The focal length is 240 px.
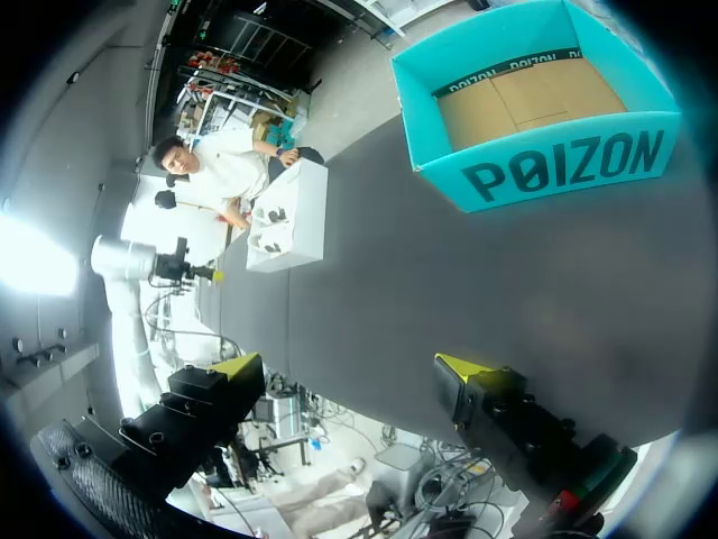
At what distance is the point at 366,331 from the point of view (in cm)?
49.7

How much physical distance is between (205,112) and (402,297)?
3795 millimetres

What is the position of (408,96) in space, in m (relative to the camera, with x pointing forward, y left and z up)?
(0.303, -0.094, 0.289)

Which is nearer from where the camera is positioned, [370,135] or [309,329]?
[370,135]

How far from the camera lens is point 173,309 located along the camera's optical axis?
3535 mm

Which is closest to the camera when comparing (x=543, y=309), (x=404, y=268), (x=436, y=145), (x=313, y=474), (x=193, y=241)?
(x=543, y=309)

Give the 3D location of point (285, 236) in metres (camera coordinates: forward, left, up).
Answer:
(0.703, 0.202, 0.109)

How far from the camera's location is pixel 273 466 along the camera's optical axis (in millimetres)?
2464

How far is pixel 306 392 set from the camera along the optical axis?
1888 millimetres

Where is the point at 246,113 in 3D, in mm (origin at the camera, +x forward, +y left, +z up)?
(2627, 1520, 2284)

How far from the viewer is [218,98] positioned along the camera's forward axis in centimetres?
233.1

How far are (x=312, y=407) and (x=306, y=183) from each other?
6.209 ft

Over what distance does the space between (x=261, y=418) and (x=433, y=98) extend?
2384 millimetres

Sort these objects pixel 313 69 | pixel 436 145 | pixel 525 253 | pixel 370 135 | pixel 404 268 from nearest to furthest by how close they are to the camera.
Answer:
pixel 525 253, pixel 436 145, pixel 404 268, pixel 370 135, pixel 313 69

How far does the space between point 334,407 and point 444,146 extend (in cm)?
185.8

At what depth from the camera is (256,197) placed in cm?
148.6

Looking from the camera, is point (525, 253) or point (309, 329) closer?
point (525, 253)

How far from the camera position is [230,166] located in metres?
1.236

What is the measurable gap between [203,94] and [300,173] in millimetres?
3205

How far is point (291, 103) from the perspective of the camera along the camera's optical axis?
277.6 cm

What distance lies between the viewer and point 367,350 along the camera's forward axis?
48.6 centimetres

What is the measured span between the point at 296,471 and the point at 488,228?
10.035ft

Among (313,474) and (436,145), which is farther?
(313,474)
